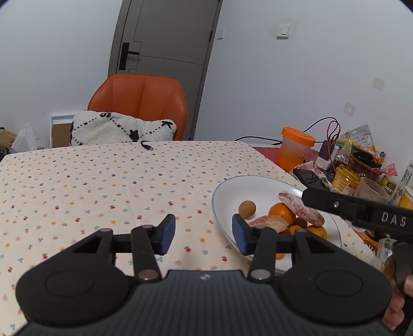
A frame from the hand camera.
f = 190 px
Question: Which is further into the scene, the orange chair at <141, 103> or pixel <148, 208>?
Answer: The orange chair at <141, 103>

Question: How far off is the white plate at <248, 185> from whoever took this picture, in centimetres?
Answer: 32.7 cm

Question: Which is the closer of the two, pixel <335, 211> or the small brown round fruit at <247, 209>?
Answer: Pixel <335, 211>

